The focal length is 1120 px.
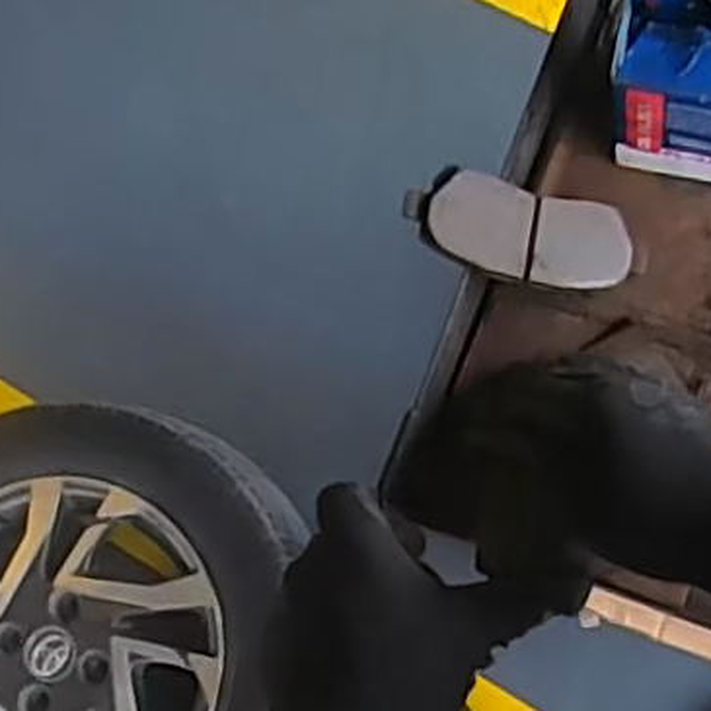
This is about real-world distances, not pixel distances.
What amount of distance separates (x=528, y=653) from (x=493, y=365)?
0.85 meters

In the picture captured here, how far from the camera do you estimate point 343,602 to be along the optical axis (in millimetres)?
460

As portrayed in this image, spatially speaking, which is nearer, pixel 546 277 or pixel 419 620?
pixel 419 620

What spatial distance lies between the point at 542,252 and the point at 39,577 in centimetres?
98.7

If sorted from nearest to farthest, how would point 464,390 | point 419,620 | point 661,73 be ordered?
point 419,620
point 661,73
point 464,390

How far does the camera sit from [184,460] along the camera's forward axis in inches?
53.34

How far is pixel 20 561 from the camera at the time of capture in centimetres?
138.8

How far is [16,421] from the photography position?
4.698ft

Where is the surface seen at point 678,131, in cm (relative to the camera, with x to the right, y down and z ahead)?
(15.7, -10.8, 54.2)

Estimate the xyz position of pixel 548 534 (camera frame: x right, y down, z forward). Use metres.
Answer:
(0.085, 0.079, 0.481)

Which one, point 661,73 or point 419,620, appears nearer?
point 419,620

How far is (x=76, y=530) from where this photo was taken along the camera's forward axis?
1381 mm

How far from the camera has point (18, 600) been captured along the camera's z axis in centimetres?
136.5

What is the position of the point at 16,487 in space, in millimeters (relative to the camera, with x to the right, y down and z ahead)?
(-412, 165, 1412)

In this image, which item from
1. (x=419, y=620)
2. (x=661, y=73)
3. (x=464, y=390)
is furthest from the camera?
(x=464, y=390)

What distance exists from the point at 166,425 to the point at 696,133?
0.95 m

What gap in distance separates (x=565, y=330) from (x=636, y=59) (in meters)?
0.14

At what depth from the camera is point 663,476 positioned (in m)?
0.44

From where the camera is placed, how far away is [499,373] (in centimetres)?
57.6

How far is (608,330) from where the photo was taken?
0.57 metres

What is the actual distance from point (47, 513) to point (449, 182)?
38.41 inches

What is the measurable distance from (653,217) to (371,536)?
23.8 cm
